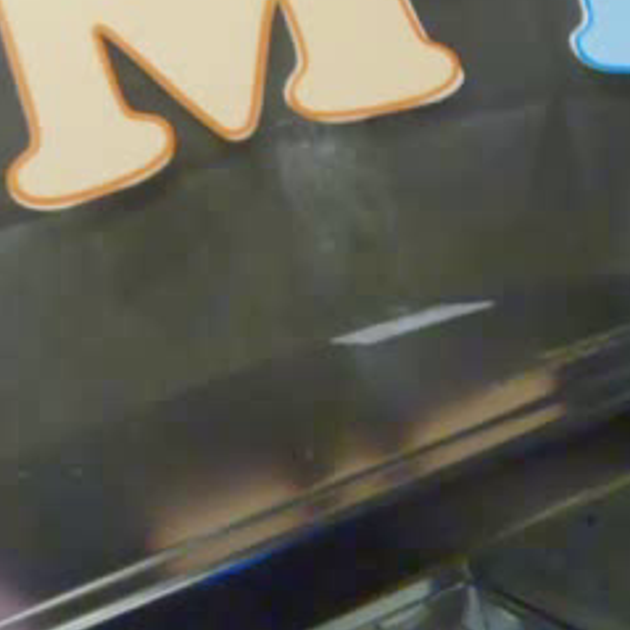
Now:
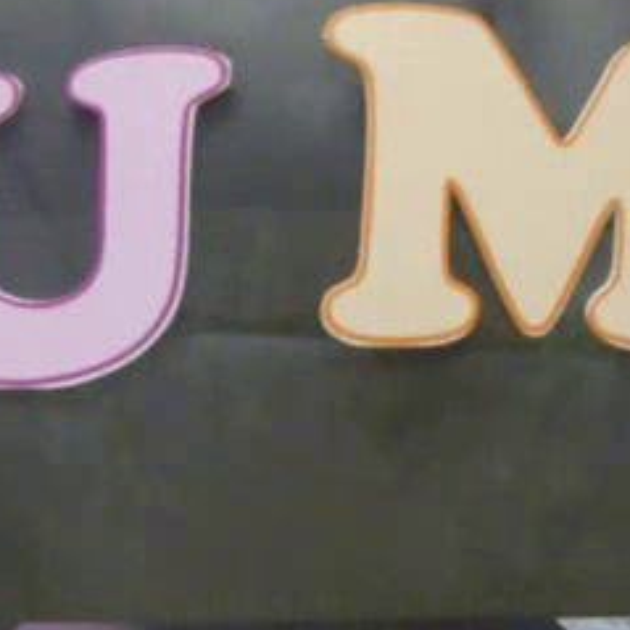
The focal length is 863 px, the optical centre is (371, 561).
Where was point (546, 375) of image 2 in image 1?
[272, 173]
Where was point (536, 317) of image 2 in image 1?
[235, 120]
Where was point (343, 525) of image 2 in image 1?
[131, 399]
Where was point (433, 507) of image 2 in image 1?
[214, 347]
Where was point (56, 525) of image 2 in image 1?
out of view
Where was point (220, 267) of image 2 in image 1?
out of view
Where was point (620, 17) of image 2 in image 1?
out of view
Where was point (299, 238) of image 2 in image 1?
out of view
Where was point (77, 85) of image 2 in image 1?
out of view
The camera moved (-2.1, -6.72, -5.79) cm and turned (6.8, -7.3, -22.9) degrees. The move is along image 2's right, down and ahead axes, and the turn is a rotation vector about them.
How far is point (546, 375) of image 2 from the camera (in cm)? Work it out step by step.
Match in image 1: (272, 173)
Lens distortion: too large to triangulate
Estimated depth ≈ 62.5 cm
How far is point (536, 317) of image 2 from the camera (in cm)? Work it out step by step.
Match in image 1: (235, 120)
Lens distortion: too large to triangulate
Estimated depth ≈ 60.9 cm
